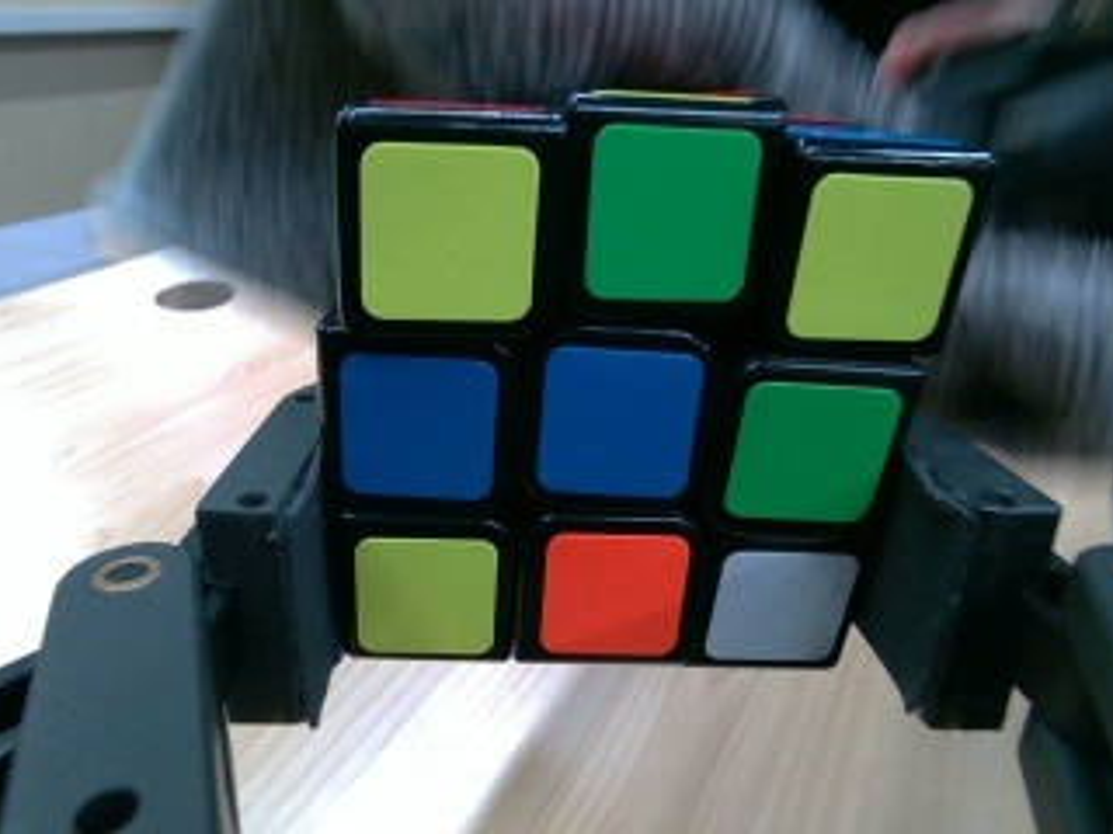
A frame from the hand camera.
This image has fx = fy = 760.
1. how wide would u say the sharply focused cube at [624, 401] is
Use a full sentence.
The span of the sharply focused cube at [624, 401] from edge to edge is 6.1cm.
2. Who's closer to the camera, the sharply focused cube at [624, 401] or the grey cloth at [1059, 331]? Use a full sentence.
Depth-wise, of the sharply focused cube at [624, 401] and the grey cloth at [1059, 331], the nearer is the sharply focused cube.
